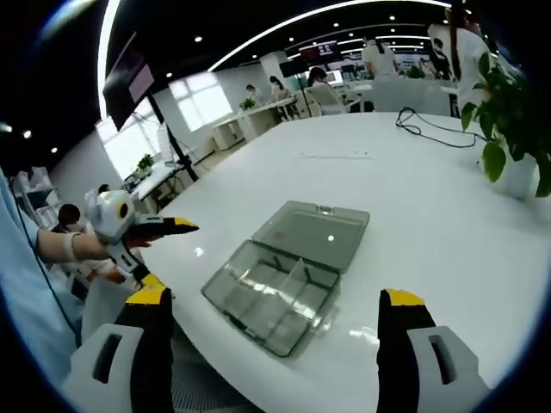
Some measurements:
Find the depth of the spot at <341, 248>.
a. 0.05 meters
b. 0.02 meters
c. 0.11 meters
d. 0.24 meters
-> d
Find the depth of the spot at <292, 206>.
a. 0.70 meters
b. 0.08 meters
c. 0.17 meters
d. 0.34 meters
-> d
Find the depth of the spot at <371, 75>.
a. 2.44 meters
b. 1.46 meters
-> b
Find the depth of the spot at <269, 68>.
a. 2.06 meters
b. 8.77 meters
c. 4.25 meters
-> c
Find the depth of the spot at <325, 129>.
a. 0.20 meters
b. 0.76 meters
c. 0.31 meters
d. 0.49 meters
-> b
